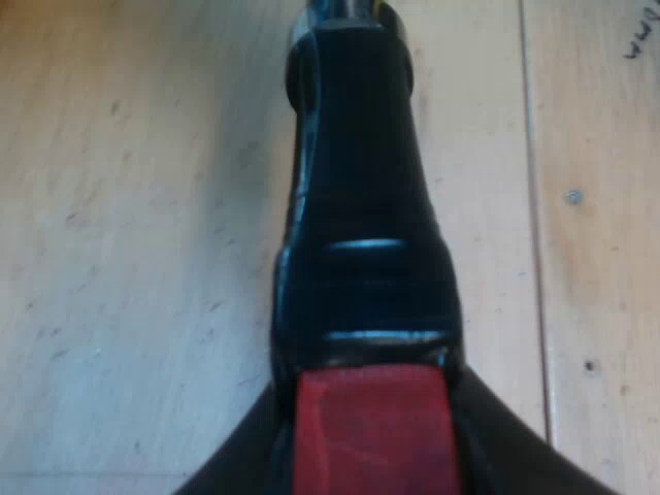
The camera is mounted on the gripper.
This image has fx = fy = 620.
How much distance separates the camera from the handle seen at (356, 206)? 9.2cm
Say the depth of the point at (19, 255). 23.4cm
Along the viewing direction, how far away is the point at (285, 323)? 8.2cm
